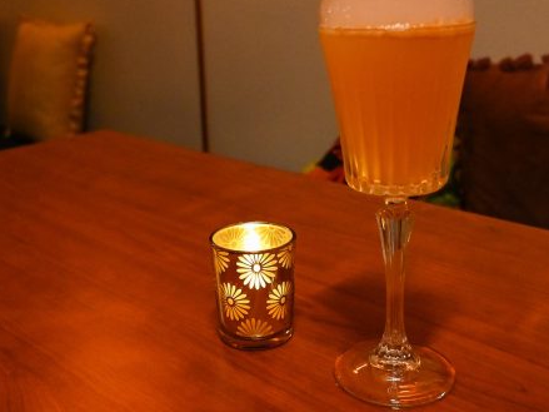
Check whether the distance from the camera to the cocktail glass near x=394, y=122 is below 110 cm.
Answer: Yes
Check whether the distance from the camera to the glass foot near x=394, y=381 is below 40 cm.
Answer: No
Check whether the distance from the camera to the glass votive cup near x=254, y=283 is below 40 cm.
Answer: No
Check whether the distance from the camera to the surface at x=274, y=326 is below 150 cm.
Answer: Yes
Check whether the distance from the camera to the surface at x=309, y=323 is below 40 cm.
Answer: No
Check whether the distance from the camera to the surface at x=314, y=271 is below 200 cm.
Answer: Yes
